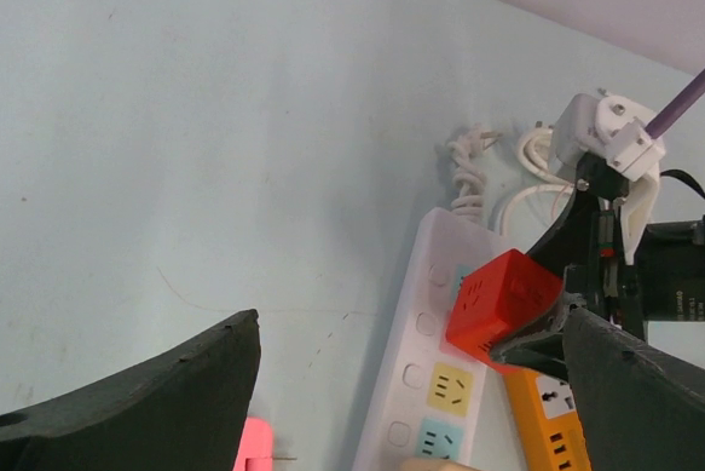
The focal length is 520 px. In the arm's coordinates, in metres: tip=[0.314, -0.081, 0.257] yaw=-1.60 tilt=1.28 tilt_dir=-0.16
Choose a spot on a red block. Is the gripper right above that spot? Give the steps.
Red block: pixel (509, 289)
Where the gripper would land: (271, 410)
Gap right in the picture ≈ 0.130 m
Gap up in the picture ≈ 0.071 m
Picture right, in the arm's axes = (cos(yaw), sin(yaw)) = (cos(-1.60), sin(-1.60)) = (-0.029, -1.000)
Picture up, in the arm's axes = (-sin(yaw), cos(yaw)) = (1.000, -0.029)
Move = gap right × picture right + gap up × picture up = 0.130 × (-0.029, -1.000) + 0.071 × (1.000, -0.029) = (0.067, -0.132) m
New position = tip + move = (0.314, -0.081) + (0.067, -0.132) = (0.381, -0.213) m
Length of the move = √(0.067² + (-0.132)²) = 0.148 m
Lined up (within 0.02 m)? 0.148 ≥ 0.02, so no
